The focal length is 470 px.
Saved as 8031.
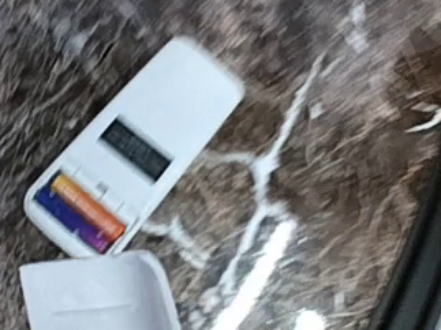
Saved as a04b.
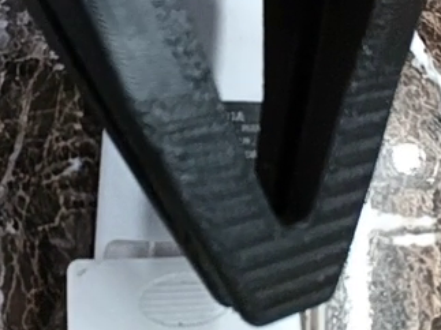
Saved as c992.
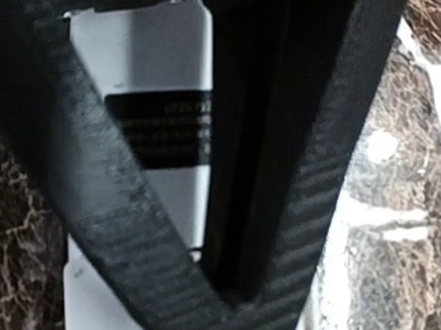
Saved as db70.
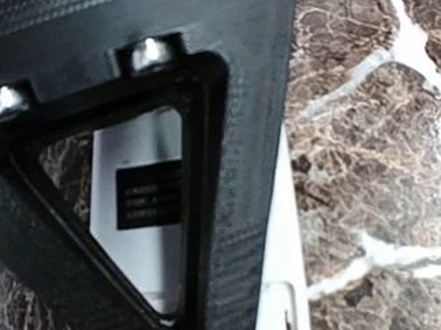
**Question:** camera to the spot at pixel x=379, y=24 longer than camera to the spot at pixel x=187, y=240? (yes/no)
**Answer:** Yes

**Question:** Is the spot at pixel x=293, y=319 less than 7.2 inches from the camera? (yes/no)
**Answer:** Yes

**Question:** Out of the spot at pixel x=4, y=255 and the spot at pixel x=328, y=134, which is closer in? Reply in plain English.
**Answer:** The spot at pixel x=4, y=255.

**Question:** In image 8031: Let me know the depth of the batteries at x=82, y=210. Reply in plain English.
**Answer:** It's roughly 8.7 inches from the lens.

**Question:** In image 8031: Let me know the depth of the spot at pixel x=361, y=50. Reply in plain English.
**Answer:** 13.2 inches from the camera.

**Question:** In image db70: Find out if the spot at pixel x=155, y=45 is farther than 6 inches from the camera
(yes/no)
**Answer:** No

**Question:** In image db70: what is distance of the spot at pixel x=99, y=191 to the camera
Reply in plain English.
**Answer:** 4.7 inches from the camera.

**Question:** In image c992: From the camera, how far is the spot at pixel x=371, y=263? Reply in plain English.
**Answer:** 4.7 inches from the camera.

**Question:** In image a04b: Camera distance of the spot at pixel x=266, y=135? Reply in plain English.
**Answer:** Roughly 2.9 inches from the viewpoint.

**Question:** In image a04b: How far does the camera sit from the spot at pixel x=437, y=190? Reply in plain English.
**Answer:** 5.2 inches, roughly.

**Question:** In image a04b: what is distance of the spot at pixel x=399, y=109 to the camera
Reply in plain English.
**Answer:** About 5.4 inches from the camera.

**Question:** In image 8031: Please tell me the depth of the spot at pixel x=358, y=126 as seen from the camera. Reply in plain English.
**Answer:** Its depth is about 12.4 inches.

